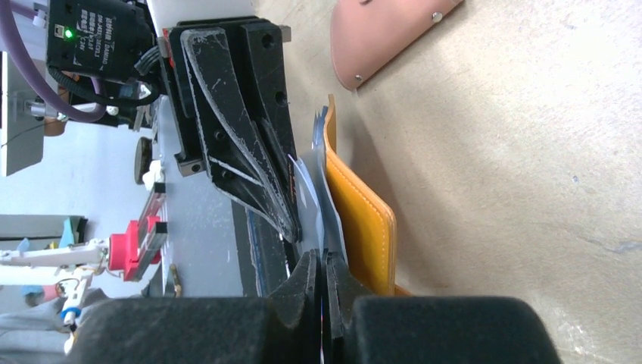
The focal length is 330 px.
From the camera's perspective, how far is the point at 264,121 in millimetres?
193

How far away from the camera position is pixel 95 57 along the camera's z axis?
0.212m

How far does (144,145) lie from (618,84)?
2.506m

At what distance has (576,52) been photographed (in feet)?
0.498

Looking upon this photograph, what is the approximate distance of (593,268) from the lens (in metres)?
0.142

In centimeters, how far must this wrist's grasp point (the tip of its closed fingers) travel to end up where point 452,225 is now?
9.4

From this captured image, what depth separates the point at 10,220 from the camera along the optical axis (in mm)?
2362

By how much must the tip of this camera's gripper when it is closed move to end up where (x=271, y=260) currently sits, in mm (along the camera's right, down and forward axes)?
(-60, 48, 225)

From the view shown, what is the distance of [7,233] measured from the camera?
7.647ft

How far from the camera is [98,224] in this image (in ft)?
8.400

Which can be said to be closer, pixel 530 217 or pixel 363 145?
pixel 530 217

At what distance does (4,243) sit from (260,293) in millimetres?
2932

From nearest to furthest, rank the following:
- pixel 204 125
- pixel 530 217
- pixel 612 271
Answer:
1. pixel 612 271
2. pixel 530 217
3. pixel 204 125

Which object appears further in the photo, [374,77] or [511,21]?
[374,77]

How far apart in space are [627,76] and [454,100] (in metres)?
0.081

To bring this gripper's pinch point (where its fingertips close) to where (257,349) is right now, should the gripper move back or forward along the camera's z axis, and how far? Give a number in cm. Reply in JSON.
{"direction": "back", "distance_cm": 10.9}

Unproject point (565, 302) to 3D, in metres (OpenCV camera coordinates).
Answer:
(0.110, 0.053, 0.149)

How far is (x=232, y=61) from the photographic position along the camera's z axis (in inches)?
7.37

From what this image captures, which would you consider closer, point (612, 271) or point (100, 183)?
point (612, 271)

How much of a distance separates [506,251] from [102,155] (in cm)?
331.3

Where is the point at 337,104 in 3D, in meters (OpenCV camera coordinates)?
(0.009, -0.073, 0.297)

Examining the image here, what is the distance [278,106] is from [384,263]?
116mm

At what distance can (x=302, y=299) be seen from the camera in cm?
8.4

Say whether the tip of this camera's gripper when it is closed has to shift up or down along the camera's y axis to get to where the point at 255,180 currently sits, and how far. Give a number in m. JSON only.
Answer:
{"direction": "up", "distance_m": 0.039}

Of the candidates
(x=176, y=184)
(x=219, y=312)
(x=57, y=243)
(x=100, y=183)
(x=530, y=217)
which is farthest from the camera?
(x=100, y=183)

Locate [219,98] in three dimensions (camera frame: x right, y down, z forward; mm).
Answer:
(-59, -47, 179)

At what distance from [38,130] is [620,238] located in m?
1.677
